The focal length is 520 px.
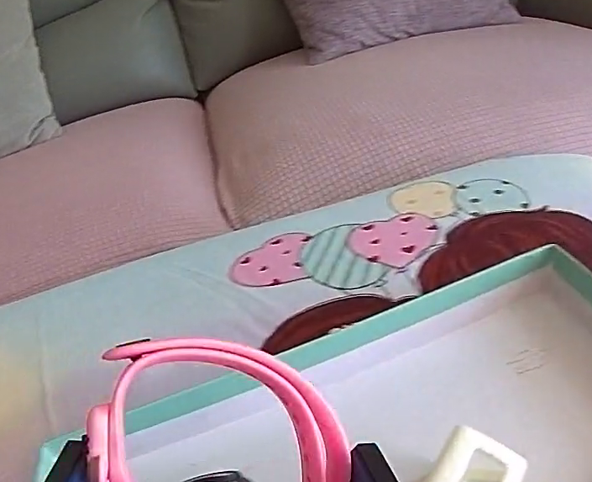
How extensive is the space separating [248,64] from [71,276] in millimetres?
608

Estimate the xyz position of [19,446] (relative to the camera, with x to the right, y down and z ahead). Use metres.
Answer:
(-0.163, 0.119, 0.257)

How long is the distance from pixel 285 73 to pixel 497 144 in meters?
0.38

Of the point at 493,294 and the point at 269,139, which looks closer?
the point at 493,294

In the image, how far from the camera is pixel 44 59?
84.2 cm

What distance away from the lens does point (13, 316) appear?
0.37 metres

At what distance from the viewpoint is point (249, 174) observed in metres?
0.54

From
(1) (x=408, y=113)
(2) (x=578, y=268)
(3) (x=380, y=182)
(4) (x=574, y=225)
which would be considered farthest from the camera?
(1) (x=408, y=113)

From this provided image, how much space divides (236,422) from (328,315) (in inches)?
3.50

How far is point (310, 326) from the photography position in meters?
0.30

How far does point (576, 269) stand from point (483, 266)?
0.07 m

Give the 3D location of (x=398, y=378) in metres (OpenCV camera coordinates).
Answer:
(0.052, 0.067, 0.249)

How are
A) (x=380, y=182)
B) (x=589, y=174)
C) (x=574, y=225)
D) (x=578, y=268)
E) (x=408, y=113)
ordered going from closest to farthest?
(x=578, y=268)
(x=574, y=225)
(x=589, y=174)
(x=380, y=182)
(x=408, y=113)

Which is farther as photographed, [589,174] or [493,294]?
[589,174]

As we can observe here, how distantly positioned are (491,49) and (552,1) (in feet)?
1.20

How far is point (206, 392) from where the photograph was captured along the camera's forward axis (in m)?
0.23

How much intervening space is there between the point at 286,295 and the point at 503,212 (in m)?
0.17

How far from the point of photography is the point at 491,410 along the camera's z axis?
0.731 ft

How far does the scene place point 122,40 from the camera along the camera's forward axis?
0.87 metres

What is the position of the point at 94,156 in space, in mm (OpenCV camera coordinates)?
(-267, -121, 656)

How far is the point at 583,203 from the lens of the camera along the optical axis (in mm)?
338

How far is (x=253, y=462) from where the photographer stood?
22.4 centimetres

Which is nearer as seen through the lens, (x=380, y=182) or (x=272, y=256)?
(x=272, y=256)
